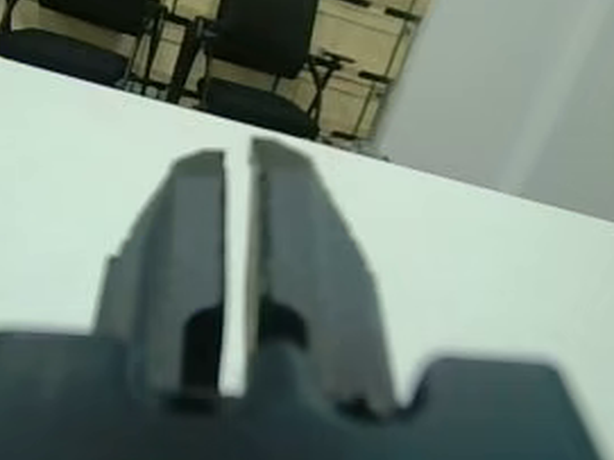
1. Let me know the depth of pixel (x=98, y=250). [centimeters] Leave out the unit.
34.0
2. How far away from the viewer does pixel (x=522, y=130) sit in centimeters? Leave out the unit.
278.8
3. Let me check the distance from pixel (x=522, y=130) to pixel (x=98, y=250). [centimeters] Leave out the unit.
266.1
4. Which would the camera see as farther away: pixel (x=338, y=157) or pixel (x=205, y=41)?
pixel (x=205, y=41)
